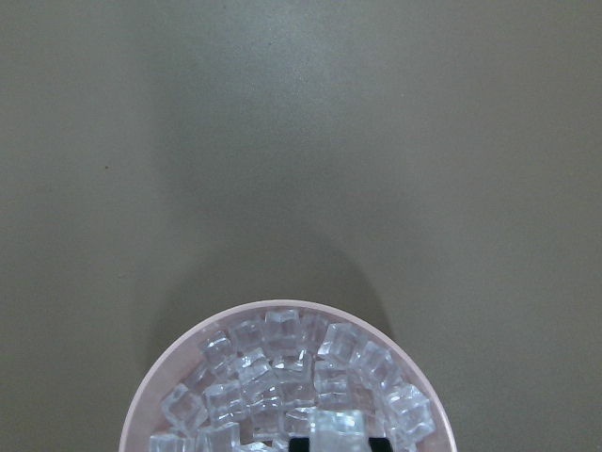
At what distance from the camera does the ice located at (182, 407) appear?

approx. 29.6 cm

What's the minimum gripper opening that fits around the ice located at (182, 407)?

approx. 3.1 cm

